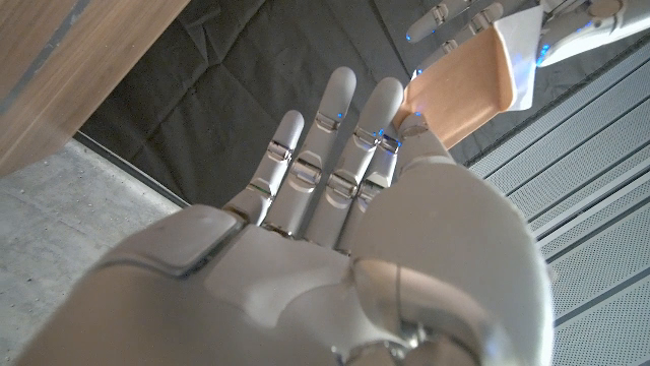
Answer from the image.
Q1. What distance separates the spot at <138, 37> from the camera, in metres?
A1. 0.420 metres

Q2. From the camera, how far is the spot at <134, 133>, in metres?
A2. 0.603 metres

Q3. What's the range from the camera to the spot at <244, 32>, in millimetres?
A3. 547 millimetres

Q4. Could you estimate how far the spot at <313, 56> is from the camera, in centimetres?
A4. 59.6 centimetres

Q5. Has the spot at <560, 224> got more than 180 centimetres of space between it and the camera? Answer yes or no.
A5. no

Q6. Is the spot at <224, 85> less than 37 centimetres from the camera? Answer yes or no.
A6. no

